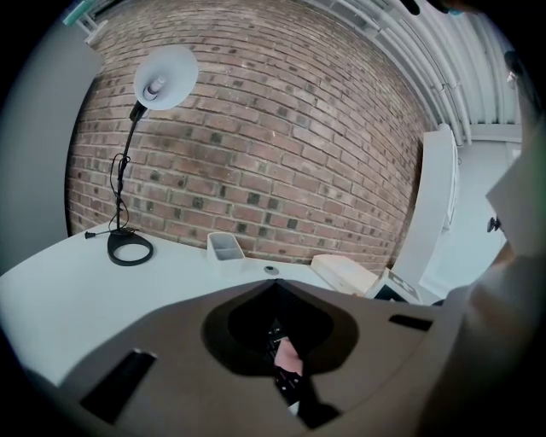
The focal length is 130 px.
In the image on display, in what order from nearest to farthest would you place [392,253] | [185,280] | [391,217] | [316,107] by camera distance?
[185,280] → [316,107] → [391,217] → [392,253]

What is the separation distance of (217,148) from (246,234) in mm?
324

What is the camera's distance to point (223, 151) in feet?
1.282

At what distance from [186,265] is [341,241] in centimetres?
66.8

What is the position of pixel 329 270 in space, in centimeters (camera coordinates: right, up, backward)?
(21.1, -20.3, -44.3)

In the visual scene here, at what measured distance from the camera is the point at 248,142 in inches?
15.85

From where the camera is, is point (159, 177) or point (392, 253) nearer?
point (159, 177)

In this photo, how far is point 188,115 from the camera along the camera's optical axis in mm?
326

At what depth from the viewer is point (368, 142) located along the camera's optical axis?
51.3 centimetres

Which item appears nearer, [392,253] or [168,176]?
[168,176]

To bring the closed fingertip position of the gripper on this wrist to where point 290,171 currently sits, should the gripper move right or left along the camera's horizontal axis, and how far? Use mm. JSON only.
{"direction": "right", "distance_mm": 54}

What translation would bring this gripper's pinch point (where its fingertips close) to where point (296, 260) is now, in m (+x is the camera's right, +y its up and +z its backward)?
(0.095, -0.145, -0.455)

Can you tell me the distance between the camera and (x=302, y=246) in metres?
0.553

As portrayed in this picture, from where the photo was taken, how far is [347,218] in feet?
1.913

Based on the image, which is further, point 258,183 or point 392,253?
point 392,253

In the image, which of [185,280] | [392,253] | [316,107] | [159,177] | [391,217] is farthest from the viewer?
[392,253]

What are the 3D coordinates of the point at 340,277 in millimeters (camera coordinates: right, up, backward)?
(234, -211, -396)

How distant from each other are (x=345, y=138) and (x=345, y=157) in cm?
8.7

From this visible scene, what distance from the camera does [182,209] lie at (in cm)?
40.1

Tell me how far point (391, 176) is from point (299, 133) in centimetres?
64.9

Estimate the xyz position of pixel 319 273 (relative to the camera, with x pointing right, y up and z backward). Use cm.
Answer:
(18.6, -22.9, -48.4)

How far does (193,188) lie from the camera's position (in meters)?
0.395

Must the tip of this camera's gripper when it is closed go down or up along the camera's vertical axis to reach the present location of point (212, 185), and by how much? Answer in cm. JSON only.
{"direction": "up", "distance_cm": 16.3}

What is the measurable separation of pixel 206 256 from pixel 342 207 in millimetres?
604

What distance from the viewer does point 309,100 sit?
1.328 ft

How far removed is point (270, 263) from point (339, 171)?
1.595ft

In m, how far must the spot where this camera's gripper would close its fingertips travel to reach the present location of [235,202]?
0.378
